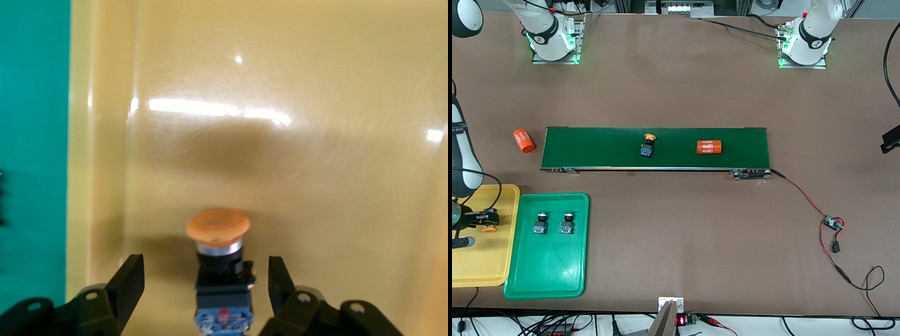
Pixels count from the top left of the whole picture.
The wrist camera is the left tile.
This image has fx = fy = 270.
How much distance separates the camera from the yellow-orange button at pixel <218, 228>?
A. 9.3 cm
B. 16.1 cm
B
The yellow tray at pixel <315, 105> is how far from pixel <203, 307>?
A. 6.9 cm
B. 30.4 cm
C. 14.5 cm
C
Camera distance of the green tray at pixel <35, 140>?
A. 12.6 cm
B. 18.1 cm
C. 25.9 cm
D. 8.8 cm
B
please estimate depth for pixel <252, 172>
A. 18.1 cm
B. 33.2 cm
A
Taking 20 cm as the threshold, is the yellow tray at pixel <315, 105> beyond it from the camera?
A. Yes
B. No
B
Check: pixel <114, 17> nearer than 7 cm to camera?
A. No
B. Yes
A
